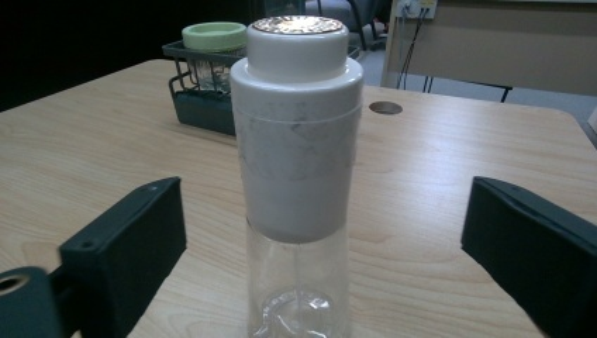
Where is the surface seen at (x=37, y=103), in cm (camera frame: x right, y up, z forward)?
(-43.3, 10.9, 50.5)

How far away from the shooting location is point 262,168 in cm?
10.3

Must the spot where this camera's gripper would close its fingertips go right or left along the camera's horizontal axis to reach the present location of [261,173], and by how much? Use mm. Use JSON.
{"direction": "left", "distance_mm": 21}

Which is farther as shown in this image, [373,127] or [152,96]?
[152,96]

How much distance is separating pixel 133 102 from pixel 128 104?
0.01 meters

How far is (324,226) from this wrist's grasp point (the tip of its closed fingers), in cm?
1.6

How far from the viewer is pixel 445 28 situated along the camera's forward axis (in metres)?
1.40

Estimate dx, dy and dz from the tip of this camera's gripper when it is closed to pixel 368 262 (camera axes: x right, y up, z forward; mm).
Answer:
(45, -65, 120)

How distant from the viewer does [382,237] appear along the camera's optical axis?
25.2 cm

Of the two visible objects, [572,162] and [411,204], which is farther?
[572,162]

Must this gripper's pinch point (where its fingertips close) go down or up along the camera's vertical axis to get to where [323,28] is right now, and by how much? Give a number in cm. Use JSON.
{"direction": "up", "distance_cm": 4.8}

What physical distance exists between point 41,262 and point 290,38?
0.28 metres

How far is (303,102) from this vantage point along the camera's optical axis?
0.09 metres

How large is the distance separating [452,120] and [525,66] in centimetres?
130.3

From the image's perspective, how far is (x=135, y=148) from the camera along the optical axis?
1.231ft

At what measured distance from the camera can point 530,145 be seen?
0.36 m

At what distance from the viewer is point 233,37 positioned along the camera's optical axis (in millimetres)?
356

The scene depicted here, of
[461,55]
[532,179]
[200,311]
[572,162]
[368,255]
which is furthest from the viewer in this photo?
[461,55]

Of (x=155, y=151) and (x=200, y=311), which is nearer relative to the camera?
(x=200, y=311)

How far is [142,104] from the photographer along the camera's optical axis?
486 millimetres

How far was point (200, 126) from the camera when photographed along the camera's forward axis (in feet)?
1.36

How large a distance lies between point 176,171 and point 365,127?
242 mm

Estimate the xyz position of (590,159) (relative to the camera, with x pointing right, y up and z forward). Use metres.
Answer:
(0.326, 0.010, 0.338)

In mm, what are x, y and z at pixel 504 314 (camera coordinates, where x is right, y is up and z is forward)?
(134, -95, 197)

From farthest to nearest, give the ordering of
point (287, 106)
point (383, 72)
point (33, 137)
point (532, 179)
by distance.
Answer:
point (383, 72), point (33, 137), point (532, 179), point (287, 106)

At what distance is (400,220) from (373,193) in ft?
0.13

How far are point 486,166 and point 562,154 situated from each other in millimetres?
101
